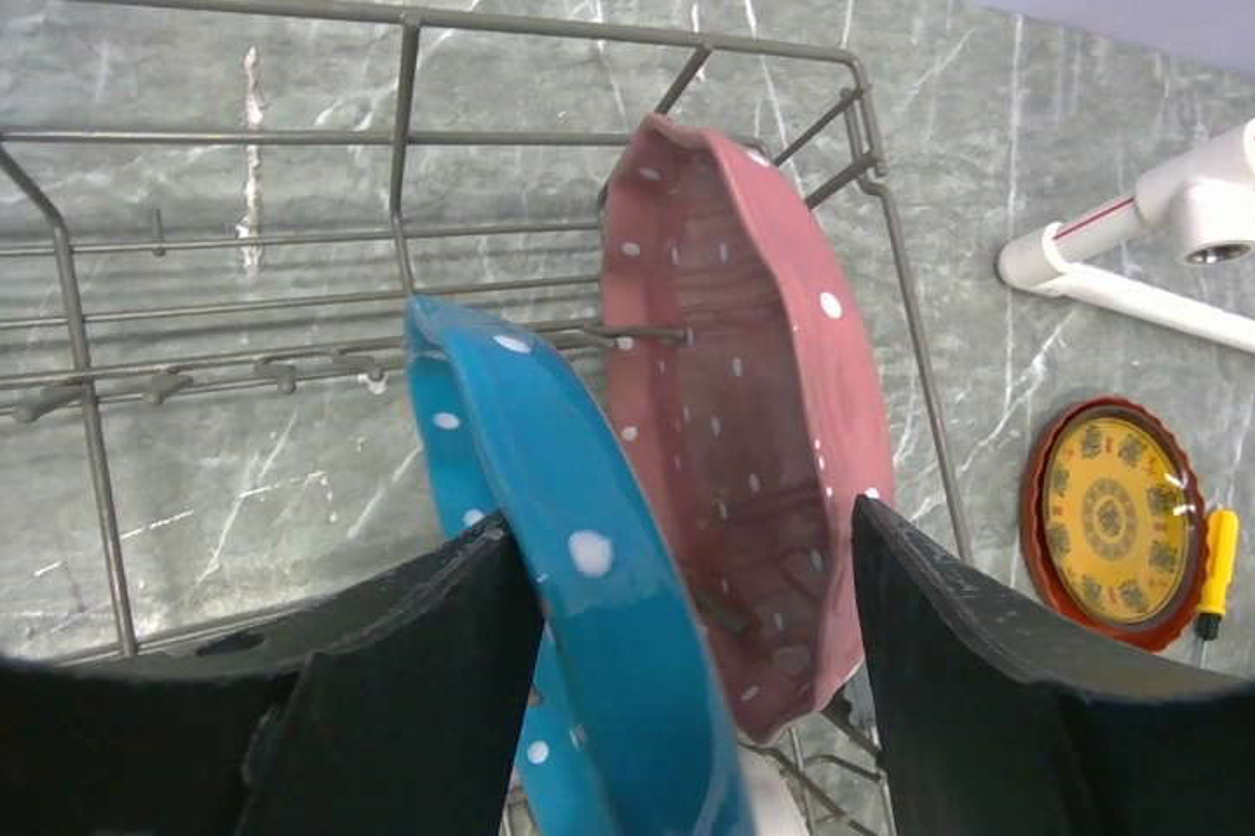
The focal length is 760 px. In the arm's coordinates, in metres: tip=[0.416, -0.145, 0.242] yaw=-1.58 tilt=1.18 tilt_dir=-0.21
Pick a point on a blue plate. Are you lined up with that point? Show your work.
Blue plate: pixel (626, 753)
Going straight down, the gripper lands at: (507, 563)
Error right in the image ≈ -0.022 m (as if seen from straight overhead; perspective puts the point's pixel right of the landing spot)
Error up in the image ≈ -0.039 m
Image right, in the arm's axes = (cos(yaw), sin(yaw)) = (cos(-1.58), sin(-1.58)) = (-0.009, -1.000)
Image up, in the arm's axes = (-sin(yaw), cos(yaw)) = (1.000, -0.009)
Move = error right × image right + error up × image up = -0.022 × (-0.009, -1.000) + (-0.039) × (1.000, -0.009) = (-0.039, 0.022) m
Target = tip + move = (0.416, -0.145) + (-0.039, 0.022) = (0.377, -0.123) m
Length of the move = √((-0.039)² + 0.022²) = 0.045 m
Lined up (within 0.02 m)? 0.045 ≥ 0.02, so no
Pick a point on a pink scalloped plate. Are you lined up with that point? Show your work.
Pink scalloped plate: pixel (745, 404)
Going straight down, the gripper lands at: (507, 563)
Error right in the image ≈ 0.045 m
Error up in the image ≈ 0.044 m
Image right, in the arm's axes = (cos(yaw), sin(yaw)) = (cos(-1.58), sin(-1.58)) = (-0.009, -1.000)
Image up, in the arm's axes = (-sin(yaw), cos(yaw)) = (1.000, -0.009)
Move = error right × image right + error up × image up = 0.045 × (-0.009, -1.000) + 0.044 × (1.000, -0.009) = (0.044, -0.045) m
Target = tip + move = (0.416, -0.145) + (0.044, -0.045) = (0.460, -0.190) m
Length of the move = √(0.044² + (-0.045)²) = 0.063 m
Lined up (within 0.02 m)? 0.063 ≥ 0.02, so no
